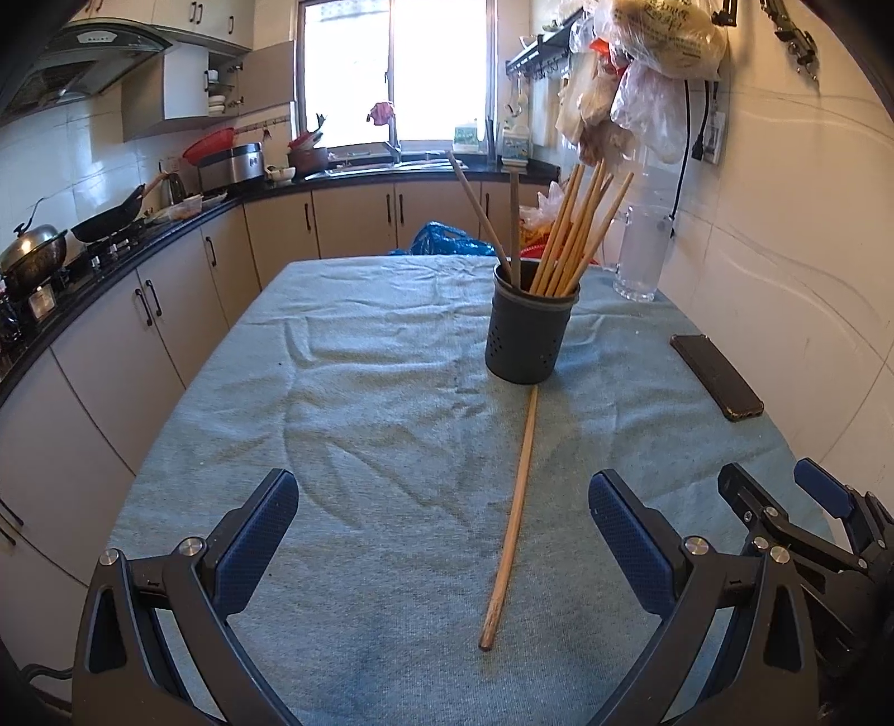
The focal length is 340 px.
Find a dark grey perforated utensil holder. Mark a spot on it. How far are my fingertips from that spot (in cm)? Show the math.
Where the fingertips would meet: pixel (443, 462), depth ≈ 13.1 cm
Dark grey perforated utensil holder: pixel (529, 333), depth ≈ 29.7 cm
Ahead = object depth - fingertip depth = 29.7 - 13.1 = 16.6 cm
Right of the fingertips ≈ 7.6 cm
Down from the fingertips ≈ -7.0 cm
Distance = sqrt(ahead^2 + right^2 + down^2) = sqrt(16.6^2 + 7.6^2 + (-7.0)^2) = 19.6 cm
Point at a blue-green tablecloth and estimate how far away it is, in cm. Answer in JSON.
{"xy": [364, 391], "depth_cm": 32.1}
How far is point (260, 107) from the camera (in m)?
1.324
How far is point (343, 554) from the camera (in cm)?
19.6
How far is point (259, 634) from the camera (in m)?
0.142
